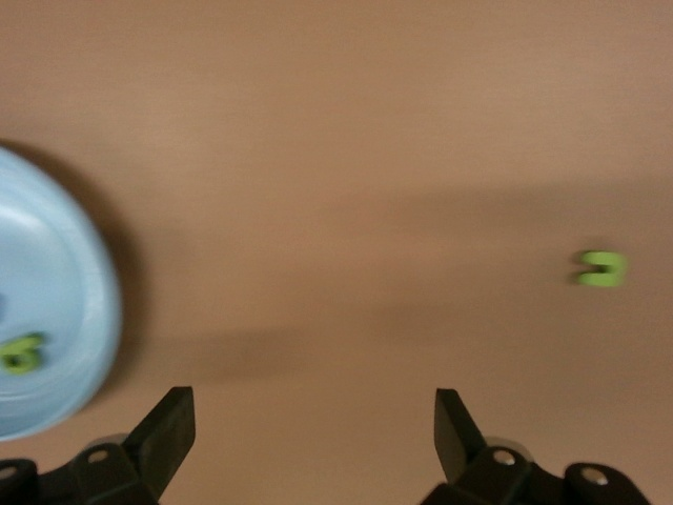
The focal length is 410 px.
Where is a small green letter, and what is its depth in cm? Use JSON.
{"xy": [600, 270], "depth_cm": 27.3}
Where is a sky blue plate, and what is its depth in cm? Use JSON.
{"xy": [43, 274], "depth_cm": 26.8}
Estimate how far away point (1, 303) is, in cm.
27.1
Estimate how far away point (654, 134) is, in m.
0.26
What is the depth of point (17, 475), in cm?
9.6
